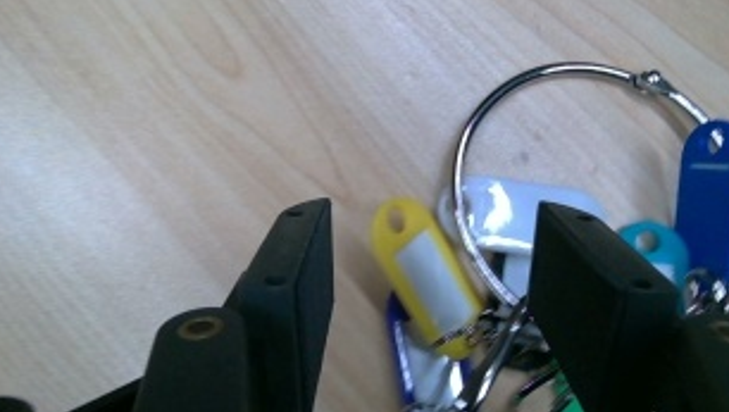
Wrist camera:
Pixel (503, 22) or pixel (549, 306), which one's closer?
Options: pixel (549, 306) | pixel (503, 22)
pixel (549, 306)

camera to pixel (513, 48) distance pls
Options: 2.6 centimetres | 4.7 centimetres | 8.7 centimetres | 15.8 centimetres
15.8 centimetres

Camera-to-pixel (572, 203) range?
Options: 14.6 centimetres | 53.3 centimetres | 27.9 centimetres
14.6 centimetres

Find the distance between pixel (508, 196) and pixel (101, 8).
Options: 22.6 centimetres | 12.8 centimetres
12.8 centimetres

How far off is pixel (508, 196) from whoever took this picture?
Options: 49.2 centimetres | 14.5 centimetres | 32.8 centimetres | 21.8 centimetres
14.5 centimetres

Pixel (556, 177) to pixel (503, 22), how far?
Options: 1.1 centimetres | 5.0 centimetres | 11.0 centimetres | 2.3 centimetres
5.0 centimetres

